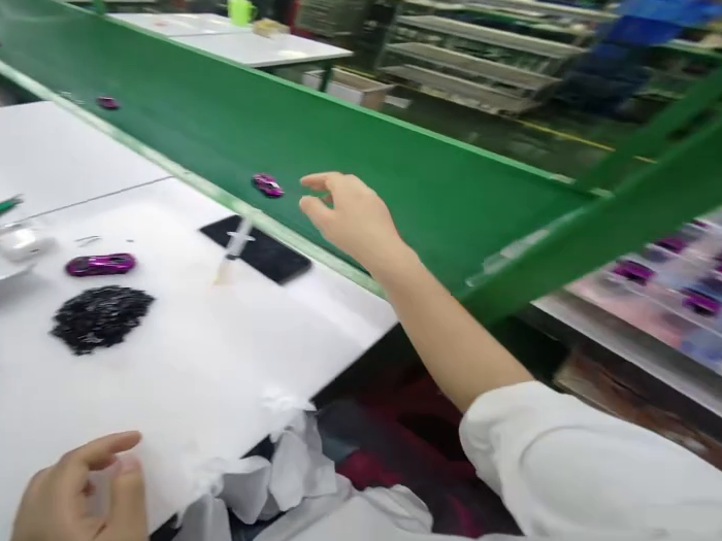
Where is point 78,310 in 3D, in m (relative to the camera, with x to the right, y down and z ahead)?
(-0.267, 0.052, 0.252)

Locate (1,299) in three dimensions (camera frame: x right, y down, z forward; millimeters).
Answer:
(-348, 38, 236)

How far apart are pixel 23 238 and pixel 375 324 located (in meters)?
0.427

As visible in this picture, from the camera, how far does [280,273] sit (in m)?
0.376

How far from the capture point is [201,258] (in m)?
0.354

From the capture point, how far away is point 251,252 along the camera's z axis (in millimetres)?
389

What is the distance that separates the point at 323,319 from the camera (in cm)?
34.9

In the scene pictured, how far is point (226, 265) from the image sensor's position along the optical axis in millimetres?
346

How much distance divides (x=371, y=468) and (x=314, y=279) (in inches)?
11.10

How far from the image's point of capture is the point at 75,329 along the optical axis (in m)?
0.237

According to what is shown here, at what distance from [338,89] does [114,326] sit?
5.495 feet

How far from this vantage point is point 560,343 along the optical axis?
1.348ft

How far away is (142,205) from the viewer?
416mm

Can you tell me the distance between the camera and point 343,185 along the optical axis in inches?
11.89

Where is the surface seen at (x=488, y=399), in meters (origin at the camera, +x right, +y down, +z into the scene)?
(0.090, 0.130, 0.283)
